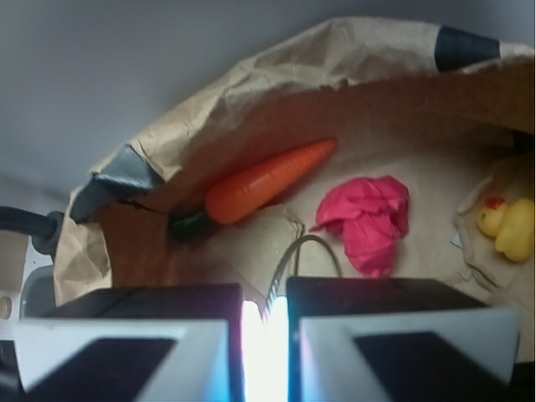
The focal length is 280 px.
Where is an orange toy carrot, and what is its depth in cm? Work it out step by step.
Pixel: (268, 179)
Endpoints: (170, 230), (334, 148)
Span in pixels = sqrt((334 - 170)^2 + (230 - 148)^2) = 183 px
Physical span: about 12.8 cm
Distance from the camera = focal length * physical span / span in pixels = 280 * 12.8 / 183 = 19.6 cm
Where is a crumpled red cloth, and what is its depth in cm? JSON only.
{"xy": [368, 217], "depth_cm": 14.8}
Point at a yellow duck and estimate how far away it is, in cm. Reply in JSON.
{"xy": [509, 225], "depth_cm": 13.2}
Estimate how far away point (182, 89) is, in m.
0.15
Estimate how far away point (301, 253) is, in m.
0.19
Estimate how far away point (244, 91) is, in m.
0.11
